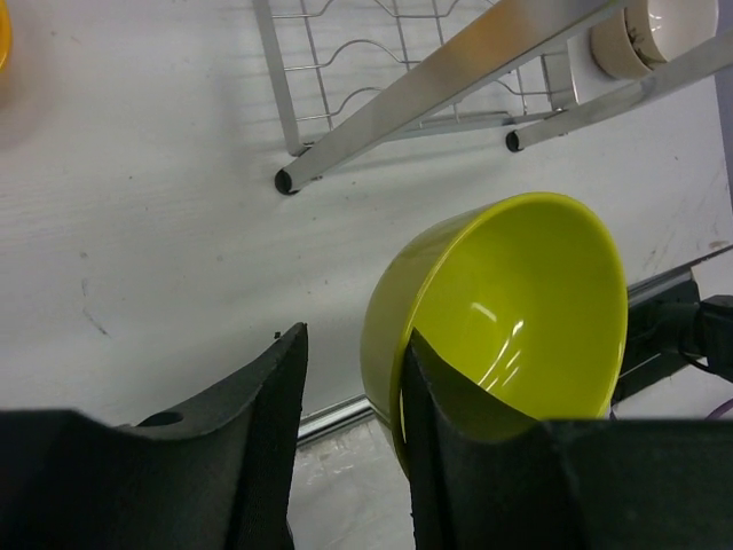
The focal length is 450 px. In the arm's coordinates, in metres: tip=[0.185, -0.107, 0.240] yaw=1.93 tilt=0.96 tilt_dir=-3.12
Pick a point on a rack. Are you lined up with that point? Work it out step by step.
Rack: at (337, 92)
Where the gripper would land if lowered straight down: (237, 319)
Offset right in the image ≈ 0.080 m
Offset up in the image ≈ 0.197 m
Image right, in the arm's axes = (cos(yaw), sin(yaw)) = (cos(1.93), sin(1.93)) = (-0.352, 0.936)
Image up, in the arm's axes = (-sin(yaw), cos(yaw)) = (-0.936, -0.352)
Move = offset right × image right + offset up × image up = 0.080 × (-0.352, 0.936) + 0.197 × (-0.936, -0.352) = (-0.213, 0.006) m
Goal = tip + move = (0.185, -0.107) + (-0.213, 0.006) = (-0.028, -0.101) m
Length of the move = √((-0.213)² + 0.006²) = 0.213 m
Lined up (within 0.02 m)? 0.213 ≥ 0.02, so no
